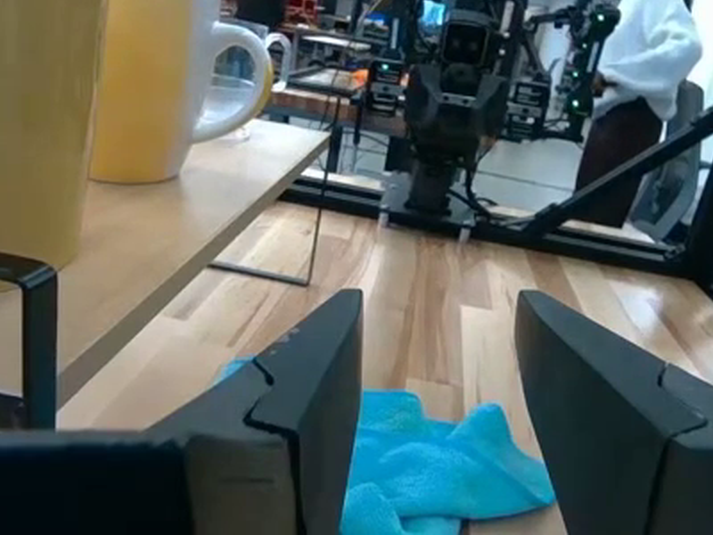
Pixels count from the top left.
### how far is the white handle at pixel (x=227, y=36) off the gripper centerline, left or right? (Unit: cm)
9.8 to the left

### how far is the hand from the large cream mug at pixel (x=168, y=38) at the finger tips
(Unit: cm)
22.2

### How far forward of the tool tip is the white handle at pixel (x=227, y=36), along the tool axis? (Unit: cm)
21.4

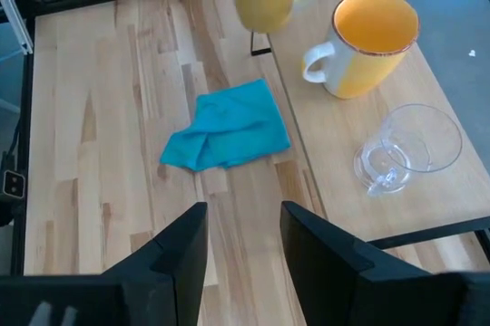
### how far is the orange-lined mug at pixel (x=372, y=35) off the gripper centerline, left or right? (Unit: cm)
16.4 to the right

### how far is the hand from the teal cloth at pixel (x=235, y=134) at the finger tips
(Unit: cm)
42.8

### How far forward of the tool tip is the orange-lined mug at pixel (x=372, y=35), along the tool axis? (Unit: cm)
27.1

